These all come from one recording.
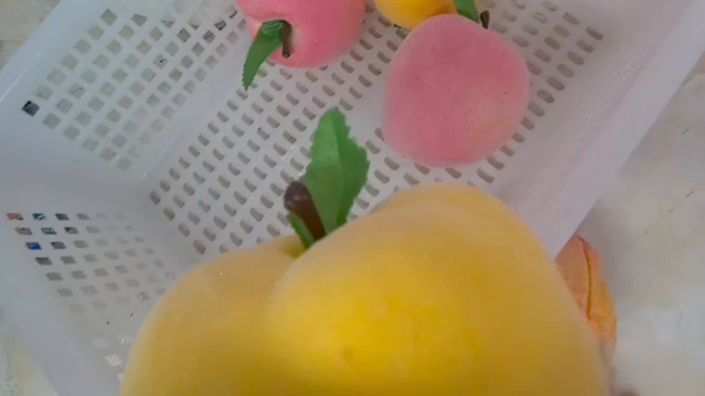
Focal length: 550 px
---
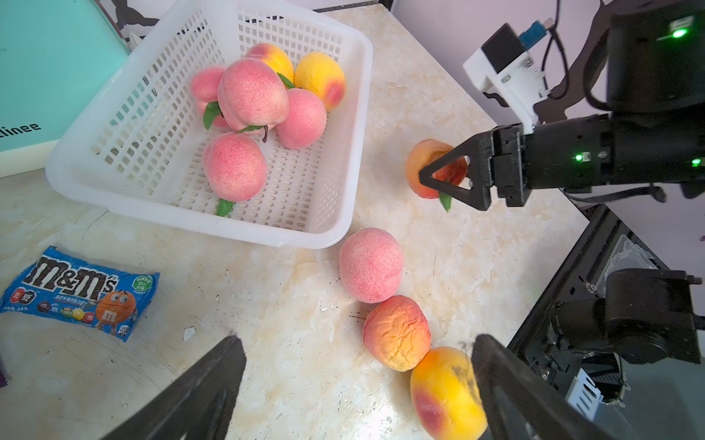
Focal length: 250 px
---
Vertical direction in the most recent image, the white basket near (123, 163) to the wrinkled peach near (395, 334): down.
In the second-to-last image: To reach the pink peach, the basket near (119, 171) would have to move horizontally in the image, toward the right.
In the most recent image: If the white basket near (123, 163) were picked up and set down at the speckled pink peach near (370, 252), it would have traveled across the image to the right.
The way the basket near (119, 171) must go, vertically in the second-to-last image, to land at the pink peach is up.
